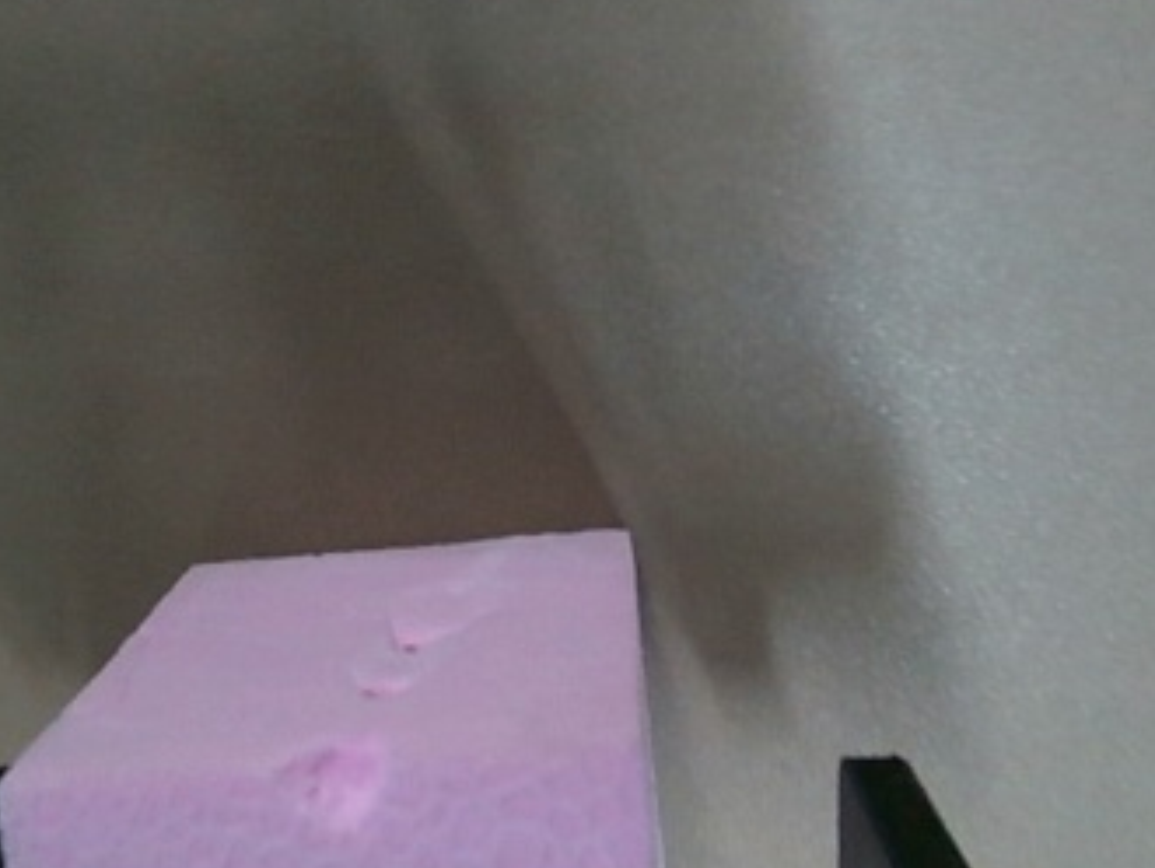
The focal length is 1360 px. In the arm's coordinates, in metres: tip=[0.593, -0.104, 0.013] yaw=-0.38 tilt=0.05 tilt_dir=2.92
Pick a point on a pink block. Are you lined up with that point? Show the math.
Pink block: pixel (341, 841)
Spot straight below the gripper: (444, 781)
Gap right in the image ≈ -0.004 m
Gap up in the image ≈ 0.017 m (measured parallel to the ground, though from here the point appears below the landing spot)
Image right, in the arm's axes = (cos(yaw), sin(yaw)) = (cos(-0.38), sin(-0.38)) = (0.929, -0.371)
Image up, in the arm's axes = (-sin(yaw), cos(yaw)) = (0.371, 0.929)
Move = gap right × image right + gap up × image up = -0.004 × (0.929, -0.371) + 0.017 × (0.371, 0.929) = (0.003, 0.017) m
Goal = tip + move = (0.593, -0.104) + (0.003, 0.017) = (0.596, -0.087) m
Length of the move = √(0.003² + 0.017²) = 0.017 m
Lined up (within 0.02 m)? 0.017 < 0.02, so yes
